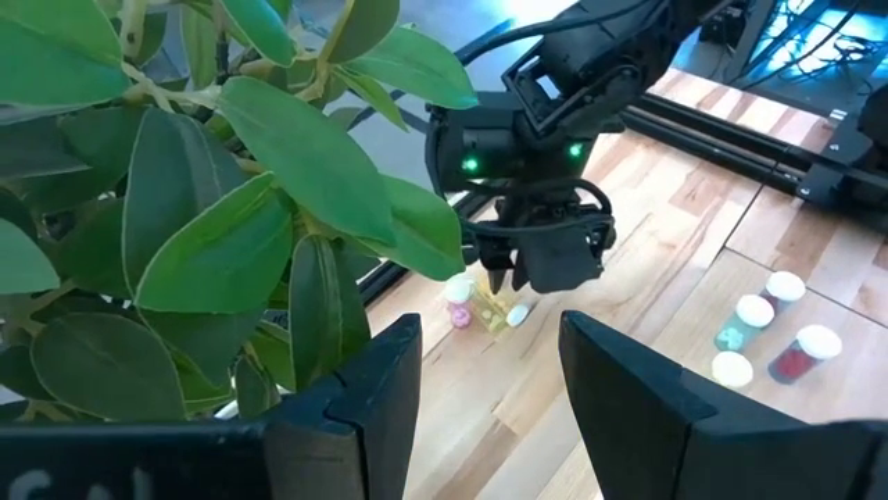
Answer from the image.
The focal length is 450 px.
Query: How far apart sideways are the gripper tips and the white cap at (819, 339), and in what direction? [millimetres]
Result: right: 280 mm
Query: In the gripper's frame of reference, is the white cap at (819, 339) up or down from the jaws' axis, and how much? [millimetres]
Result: down: 127 mm
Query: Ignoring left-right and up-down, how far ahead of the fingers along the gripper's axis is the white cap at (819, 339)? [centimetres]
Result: approx. 21.0 cm
